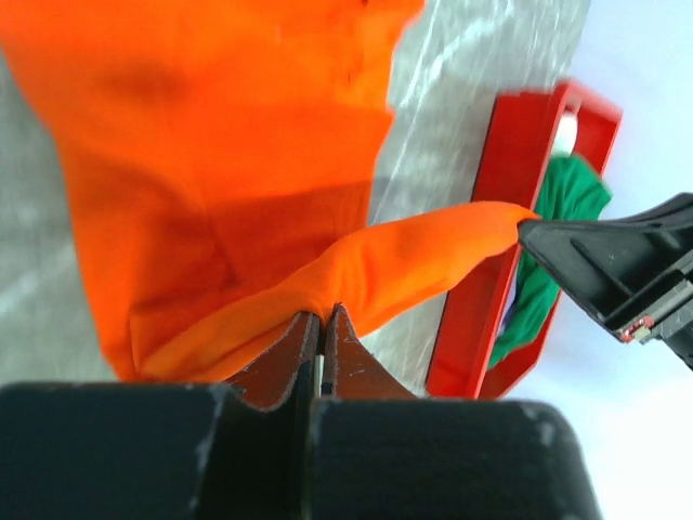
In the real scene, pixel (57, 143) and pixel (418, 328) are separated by 42.7 cm, point to point.
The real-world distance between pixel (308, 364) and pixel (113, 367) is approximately 19.4 cm.
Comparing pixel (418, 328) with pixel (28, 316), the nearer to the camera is pixel (28, 316).
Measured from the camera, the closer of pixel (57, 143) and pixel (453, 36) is pixel (57, 143).
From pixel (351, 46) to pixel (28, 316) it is 24.5 cm.
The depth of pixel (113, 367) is 23.7 cm.
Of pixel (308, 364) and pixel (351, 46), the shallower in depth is pixel (308, 364).
